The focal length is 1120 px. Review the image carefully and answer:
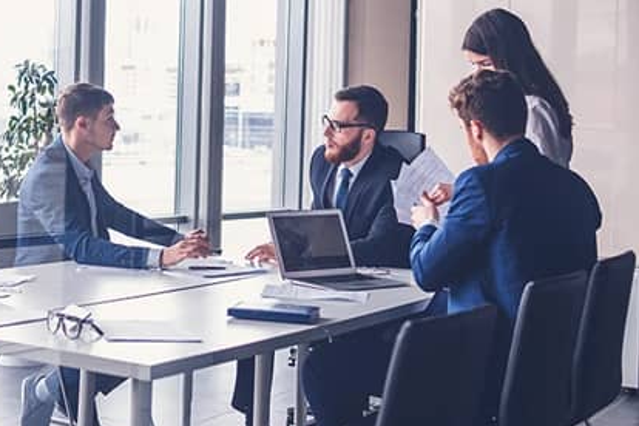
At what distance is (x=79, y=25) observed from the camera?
632 cm

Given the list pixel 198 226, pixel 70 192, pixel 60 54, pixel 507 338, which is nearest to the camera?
pixel 507 338

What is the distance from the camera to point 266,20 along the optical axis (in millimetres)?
8023

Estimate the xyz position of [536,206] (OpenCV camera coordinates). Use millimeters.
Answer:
(602, -22, 3194)

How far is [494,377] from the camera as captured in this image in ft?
10.7

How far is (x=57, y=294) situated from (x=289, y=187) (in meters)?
5.24

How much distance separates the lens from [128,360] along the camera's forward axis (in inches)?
94.2

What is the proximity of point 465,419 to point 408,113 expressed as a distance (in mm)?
6521

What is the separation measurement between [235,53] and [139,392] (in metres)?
5.48

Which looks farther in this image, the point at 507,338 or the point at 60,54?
the point at 60,54

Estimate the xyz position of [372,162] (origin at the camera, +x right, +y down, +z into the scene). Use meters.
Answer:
(0.20, -0.19, 4.20)

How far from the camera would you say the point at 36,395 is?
323cm

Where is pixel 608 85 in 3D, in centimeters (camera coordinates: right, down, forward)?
(157, -70, 621)

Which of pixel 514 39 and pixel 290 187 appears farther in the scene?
pixel 290 187

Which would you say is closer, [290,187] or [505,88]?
[505,88]

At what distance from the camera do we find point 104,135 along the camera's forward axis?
13.1ft

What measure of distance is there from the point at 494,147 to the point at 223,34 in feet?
14.7

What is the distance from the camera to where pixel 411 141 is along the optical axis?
5295 millimetres

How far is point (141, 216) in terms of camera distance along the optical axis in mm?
4409

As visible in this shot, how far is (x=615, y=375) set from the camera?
11.6 ft

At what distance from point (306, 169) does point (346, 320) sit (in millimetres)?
5474

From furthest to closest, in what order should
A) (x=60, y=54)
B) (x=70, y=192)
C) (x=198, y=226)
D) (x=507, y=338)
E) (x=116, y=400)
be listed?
(x=198, y=226)
(x=60, y=54)
(x=70, y=192)
(x=507, y=338)
(x=116, y=400)

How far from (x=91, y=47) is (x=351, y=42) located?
282cm
